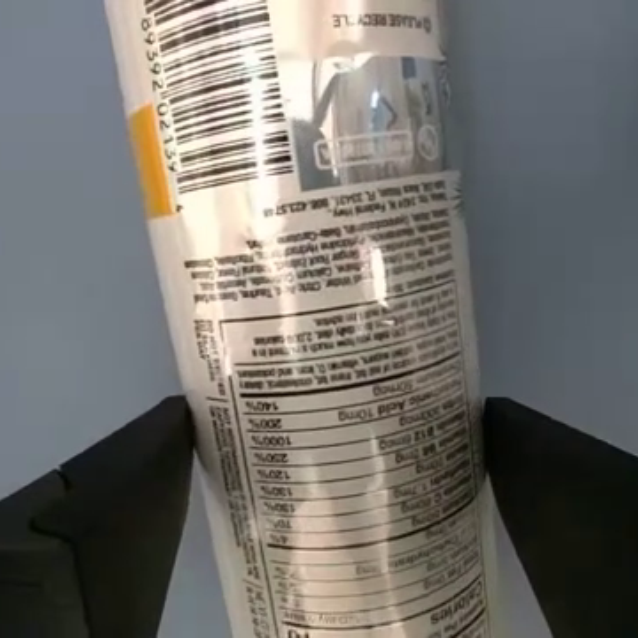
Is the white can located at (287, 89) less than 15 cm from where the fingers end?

yes

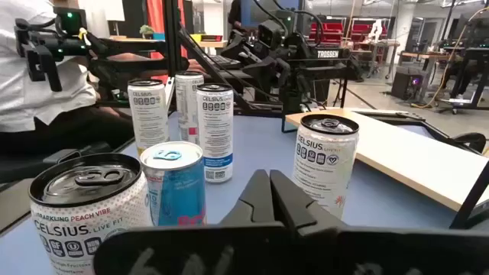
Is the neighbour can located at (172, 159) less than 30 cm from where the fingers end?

yes

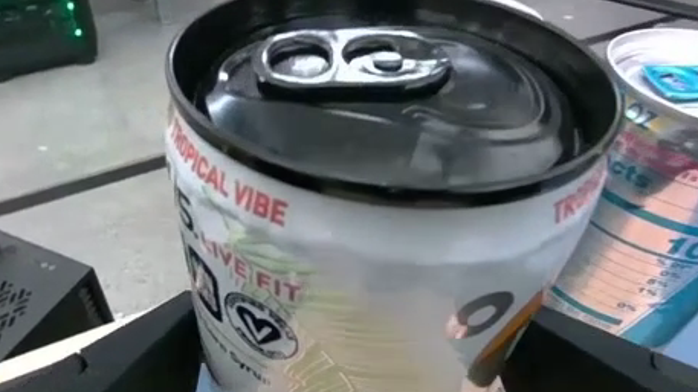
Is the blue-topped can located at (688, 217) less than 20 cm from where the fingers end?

yes

